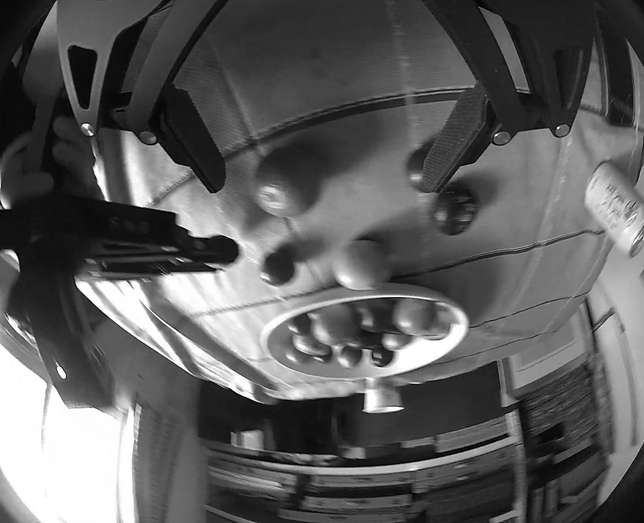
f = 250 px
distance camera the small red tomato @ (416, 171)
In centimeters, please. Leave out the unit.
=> 14.0
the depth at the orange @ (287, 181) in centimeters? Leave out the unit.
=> 13.2
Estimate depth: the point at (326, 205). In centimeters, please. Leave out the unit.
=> 18.5
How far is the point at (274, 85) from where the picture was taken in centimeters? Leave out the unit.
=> 11.9
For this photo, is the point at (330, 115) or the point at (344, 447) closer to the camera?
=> point at (330, 115)
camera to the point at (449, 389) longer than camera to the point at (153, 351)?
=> No
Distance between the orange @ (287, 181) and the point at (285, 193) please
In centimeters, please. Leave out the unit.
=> 0.6
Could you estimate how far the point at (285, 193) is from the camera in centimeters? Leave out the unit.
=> 13.5
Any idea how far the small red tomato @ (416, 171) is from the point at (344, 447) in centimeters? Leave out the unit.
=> 140.0
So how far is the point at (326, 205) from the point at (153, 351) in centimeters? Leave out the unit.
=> 163.3
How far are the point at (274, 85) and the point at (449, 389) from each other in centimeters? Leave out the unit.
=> 135.9
